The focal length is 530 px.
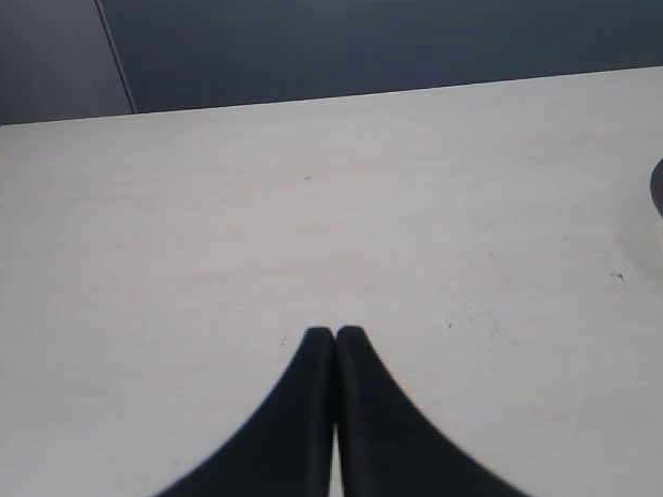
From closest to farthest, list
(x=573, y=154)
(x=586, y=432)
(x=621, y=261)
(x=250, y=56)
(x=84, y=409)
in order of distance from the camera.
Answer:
(x=586, y=432) < (x=84, y=409) < (x=621, y=261) < (x=573, y=154) < (x=250, y=56)

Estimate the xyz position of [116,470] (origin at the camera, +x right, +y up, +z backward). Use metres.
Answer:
(-0.116, -0.120, -0.292)

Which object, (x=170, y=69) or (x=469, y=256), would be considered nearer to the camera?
(x=469, y=256)

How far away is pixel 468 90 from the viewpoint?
2.187 feet

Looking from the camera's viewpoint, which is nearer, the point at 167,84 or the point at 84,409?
the point at 84,409

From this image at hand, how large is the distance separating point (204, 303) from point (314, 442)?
332 millimetres

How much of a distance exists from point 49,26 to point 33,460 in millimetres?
790

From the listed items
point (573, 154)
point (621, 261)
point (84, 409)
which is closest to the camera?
point (84, 409)

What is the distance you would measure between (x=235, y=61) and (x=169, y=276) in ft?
2.03

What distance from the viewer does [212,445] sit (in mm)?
300

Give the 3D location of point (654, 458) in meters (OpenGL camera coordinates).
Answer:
(0.163, -0.106, -0.274)

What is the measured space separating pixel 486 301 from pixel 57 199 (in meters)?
0.42

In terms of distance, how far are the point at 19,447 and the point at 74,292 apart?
0.447ft

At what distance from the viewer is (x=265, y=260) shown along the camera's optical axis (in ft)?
1.41

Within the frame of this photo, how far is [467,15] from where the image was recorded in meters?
0.89

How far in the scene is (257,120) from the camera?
64.4 cm

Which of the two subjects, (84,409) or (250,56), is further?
(250,56)

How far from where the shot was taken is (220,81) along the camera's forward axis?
948 mm

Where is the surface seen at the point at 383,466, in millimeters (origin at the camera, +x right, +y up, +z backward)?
(7, -27, -67)

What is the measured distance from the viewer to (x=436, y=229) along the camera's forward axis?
443mm

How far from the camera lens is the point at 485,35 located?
3.001ft

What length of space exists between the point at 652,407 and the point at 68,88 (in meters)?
0.96

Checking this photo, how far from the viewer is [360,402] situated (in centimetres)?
8.5
